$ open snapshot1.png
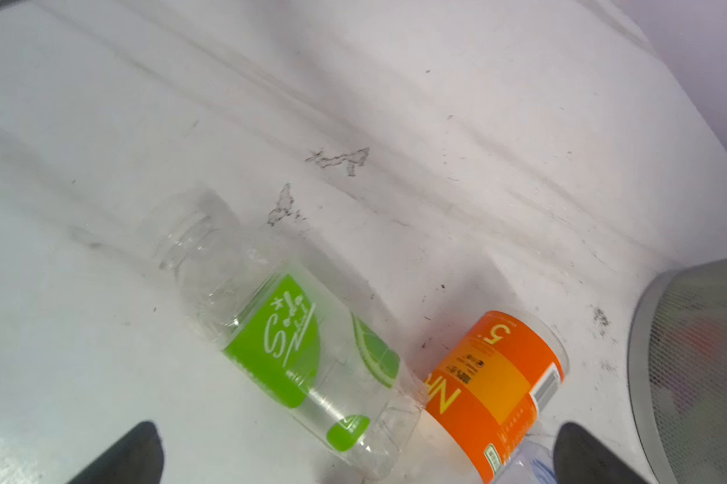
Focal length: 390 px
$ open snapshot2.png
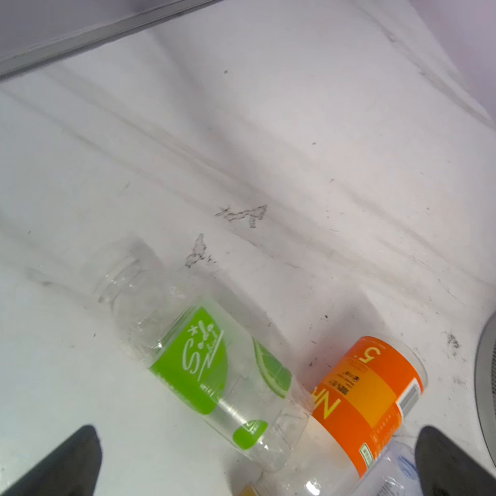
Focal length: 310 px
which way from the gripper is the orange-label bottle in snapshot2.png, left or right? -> Right
